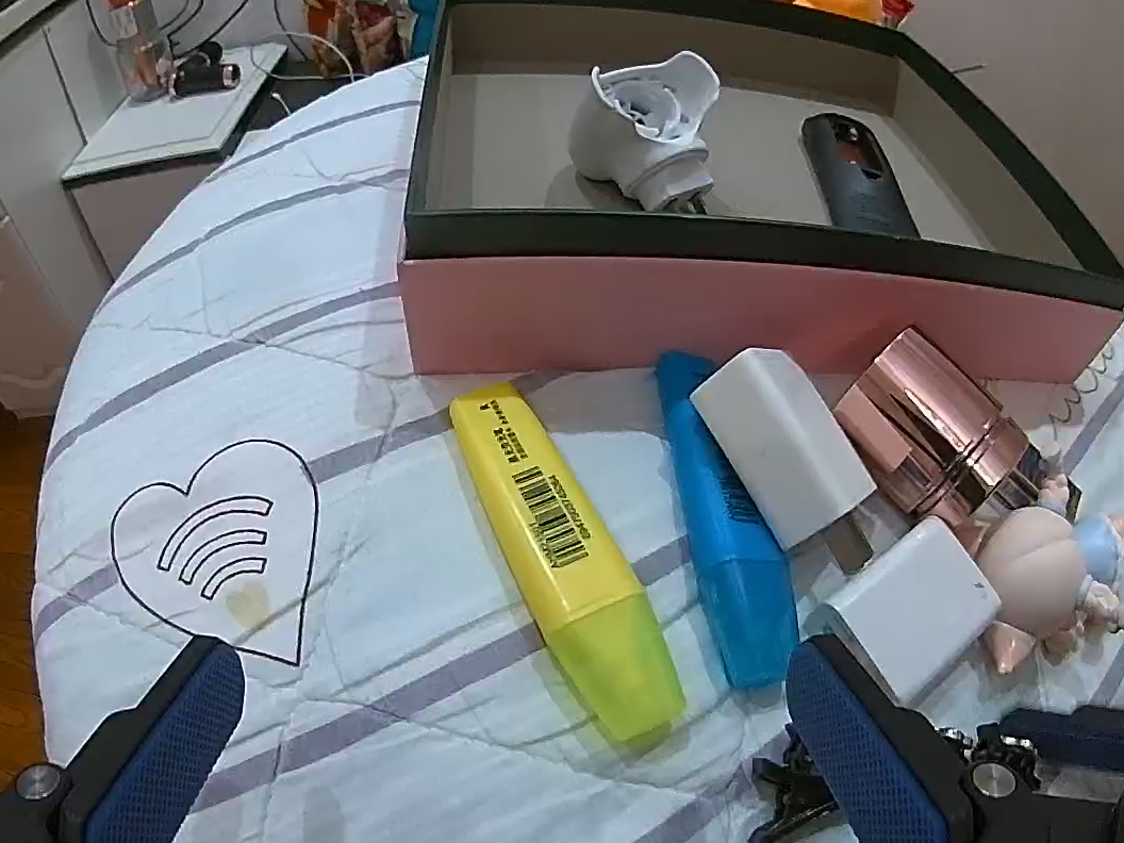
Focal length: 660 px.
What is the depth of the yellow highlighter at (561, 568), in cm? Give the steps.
True size ≈ 2.6 cm
Endpoints: (518, 590), (615, 541)
Apparent size = √((615 − 518)² + (590 − 541)²) = 109 px
Depth = focal length × true size / apparent size = 660 × 2.6 / 109 = 15.7 cm
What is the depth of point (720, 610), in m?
0.15
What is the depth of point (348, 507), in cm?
17.3
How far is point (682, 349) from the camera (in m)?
0.20
